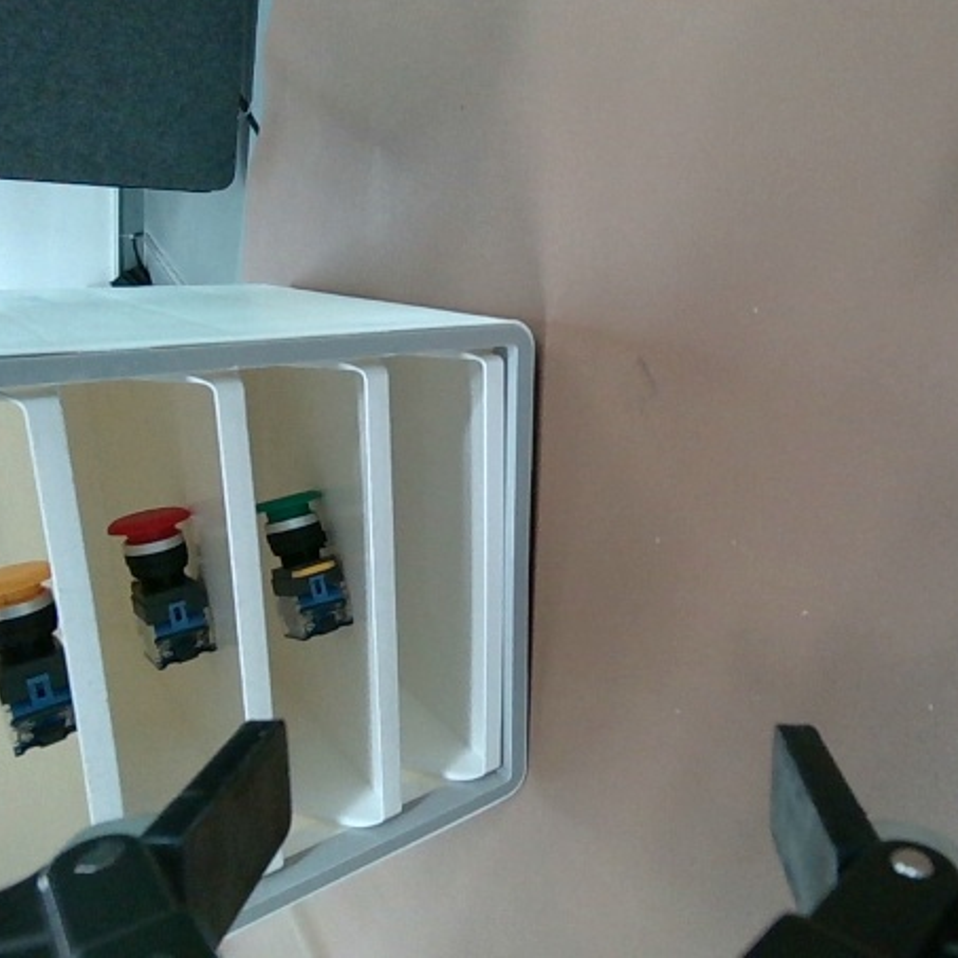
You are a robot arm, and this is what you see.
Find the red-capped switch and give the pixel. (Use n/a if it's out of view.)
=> 157,578
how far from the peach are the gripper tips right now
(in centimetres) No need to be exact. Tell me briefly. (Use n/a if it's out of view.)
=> n/a
